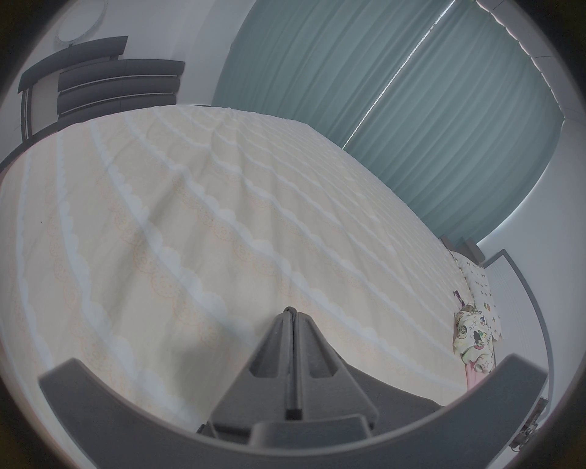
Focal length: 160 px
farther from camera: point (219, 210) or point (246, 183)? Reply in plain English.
Point (246, 183).
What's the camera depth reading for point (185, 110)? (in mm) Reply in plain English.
I'd estimate 315 millimeters.
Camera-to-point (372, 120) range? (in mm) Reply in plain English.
1039 millimeters or so.
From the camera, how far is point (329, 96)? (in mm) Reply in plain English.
It's about 1069 millimeters away.
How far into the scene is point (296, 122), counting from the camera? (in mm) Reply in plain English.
Its depth is about 882 millimeters.
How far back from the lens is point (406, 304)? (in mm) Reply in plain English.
238 millimeters, roughly.
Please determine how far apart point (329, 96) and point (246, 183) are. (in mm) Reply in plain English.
Close to 1446 millimeters.
